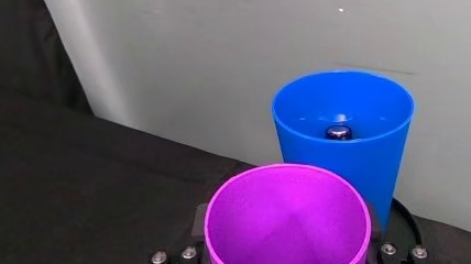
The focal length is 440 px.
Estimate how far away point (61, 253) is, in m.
0.36
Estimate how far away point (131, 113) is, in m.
1.04
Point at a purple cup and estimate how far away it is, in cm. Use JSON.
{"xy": [287, 226], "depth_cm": 14.3}
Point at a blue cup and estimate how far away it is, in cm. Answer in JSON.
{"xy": [362, 101], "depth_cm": 23.8}
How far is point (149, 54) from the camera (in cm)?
87.8
